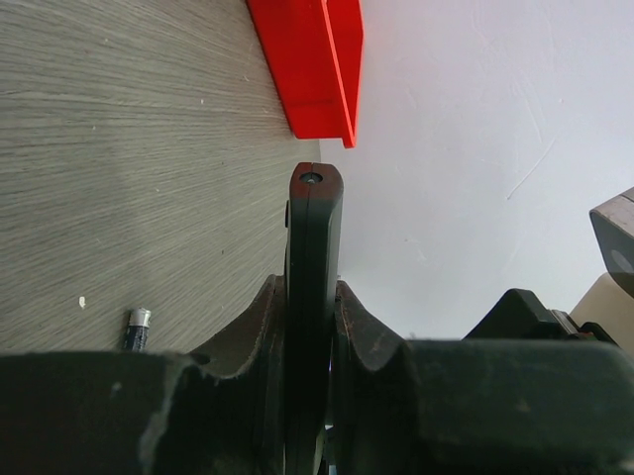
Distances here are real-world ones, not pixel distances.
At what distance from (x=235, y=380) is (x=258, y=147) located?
1.196 feet

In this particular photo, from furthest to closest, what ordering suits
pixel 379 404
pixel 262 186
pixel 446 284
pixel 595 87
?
pixel 446 284 > pixel 595 87 > pixel 262 186 > pixel 379 404

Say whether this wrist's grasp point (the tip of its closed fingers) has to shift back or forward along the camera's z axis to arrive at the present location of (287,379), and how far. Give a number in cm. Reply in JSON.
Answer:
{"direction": "back", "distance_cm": 4.7}

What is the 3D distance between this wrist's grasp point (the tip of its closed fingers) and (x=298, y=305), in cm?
5.3

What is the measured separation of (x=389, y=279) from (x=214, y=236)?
0.506 metres

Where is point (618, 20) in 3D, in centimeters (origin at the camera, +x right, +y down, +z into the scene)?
(43.4, -31.7, 55.7)

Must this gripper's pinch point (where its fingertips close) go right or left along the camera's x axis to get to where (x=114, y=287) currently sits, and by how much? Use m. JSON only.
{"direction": "left", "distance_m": 0.100}

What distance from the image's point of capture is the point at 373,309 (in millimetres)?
772

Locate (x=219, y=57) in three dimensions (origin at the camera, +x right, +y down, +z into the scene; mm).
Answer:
(-81, -149, 316)

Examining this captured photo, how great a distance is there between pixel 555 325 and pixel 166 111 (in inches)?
9.45

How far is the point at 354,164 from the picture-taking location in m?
0.704

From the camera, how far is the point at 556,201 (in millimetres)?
640

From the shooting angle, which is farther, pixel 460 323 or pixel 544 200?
pixel 460 323

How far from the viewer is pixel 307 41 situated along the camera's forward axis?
382mm

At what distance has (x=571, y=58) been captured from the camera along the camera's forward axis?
583mm

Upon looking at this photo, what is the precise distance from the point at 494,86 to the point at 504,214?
21.1 centimetres

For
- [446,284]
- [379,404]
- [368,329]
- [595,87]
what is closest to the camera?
[379,404]

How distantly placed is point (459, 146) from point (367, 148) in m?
0.156

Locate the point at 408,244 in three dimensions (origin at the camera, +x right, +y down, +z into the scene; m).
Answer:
(0.168, 0.010, 0.720)

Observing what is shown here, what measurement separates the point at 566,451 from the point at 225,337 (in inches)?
2.74

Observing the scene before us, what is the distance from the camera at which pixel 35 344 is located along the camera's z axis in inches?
6.07

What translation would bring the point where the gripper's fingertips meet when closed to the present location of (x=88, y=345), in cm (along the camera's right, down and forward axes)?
(-10.3, 3.1, 3.0)

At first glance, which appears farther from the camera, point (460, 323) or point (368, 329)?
point (460, 323)

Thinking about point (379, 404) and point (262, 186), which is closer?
point (379, 404)

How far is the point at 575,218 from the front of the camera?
640 millimetres

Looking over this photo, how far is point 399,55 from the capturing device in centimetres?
63.9

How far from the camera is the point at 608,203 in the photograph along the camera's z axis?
0.125 metres
